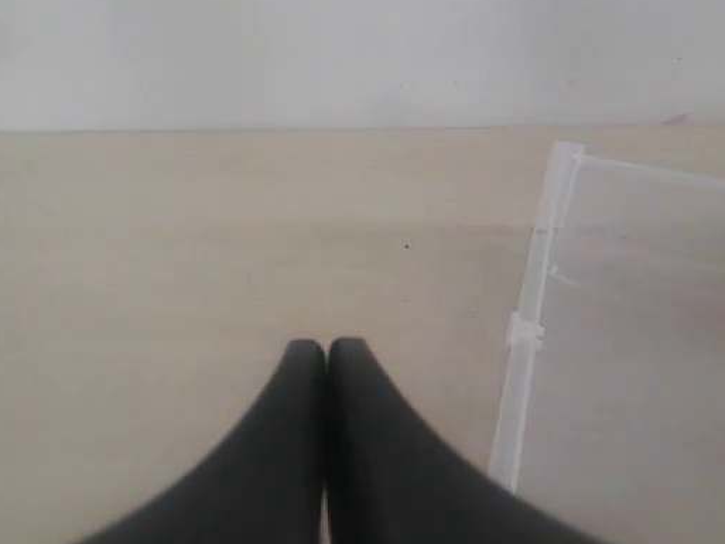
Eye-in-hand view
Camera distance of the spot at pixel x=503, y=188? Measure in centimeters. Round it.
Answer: ~55 cm
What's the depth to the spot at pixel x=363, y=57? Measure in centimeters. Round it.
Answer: ~58 cm
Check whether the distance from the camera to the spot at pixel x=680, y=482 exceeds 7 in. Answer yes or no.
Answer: yes
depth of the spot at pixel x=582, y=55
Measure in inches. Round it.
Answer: ~23 in
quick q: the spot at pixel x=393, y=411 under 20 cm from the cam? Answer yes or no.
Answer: yes
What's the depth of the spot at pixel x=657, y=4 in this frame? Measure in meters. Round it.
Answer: ~0.56 m
